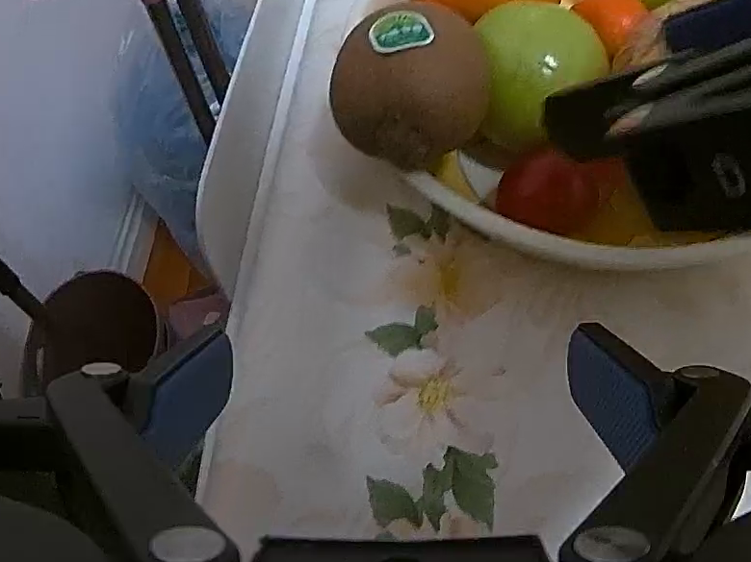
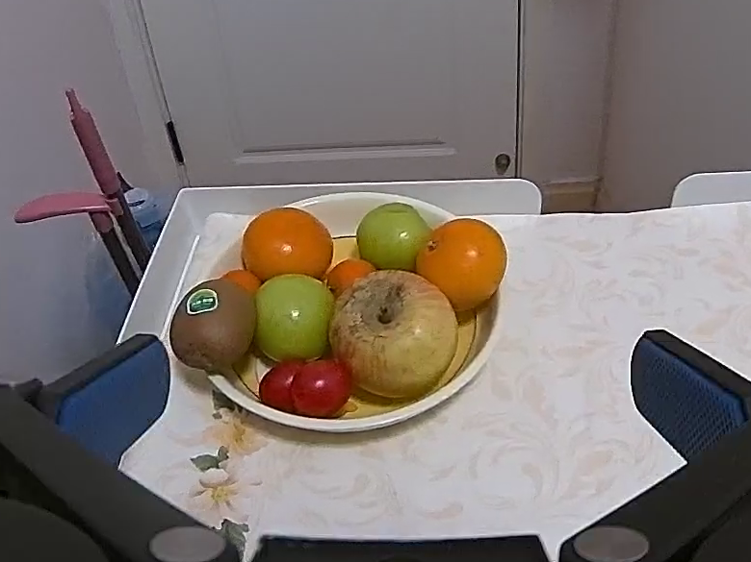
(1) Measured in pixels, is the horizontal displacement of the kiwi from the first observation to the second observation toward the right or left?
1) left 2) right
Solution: 1
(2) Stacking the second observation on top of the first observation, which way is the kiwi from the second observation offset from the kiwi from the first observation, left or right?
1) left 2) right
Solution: 1
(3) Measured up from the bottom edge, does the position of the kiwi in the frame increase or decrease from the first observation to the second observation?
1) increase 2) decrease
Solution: 2
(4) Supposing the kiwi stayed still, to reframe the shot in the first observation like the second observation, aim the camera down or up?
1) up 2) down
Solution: 1
